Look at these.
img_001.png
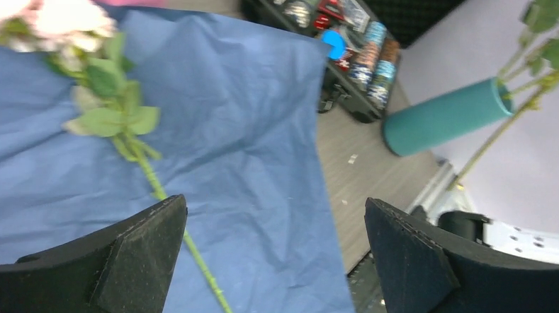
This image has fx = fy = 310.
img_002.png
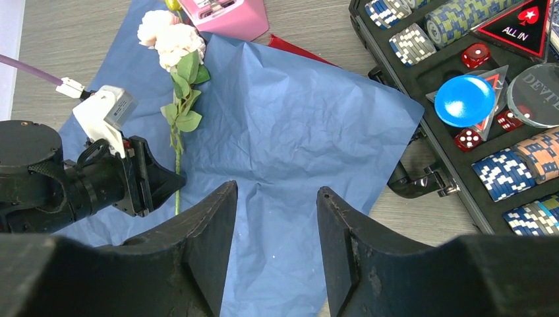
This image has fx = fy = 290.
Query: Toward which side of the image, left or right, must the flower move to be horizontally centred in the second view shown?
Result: right
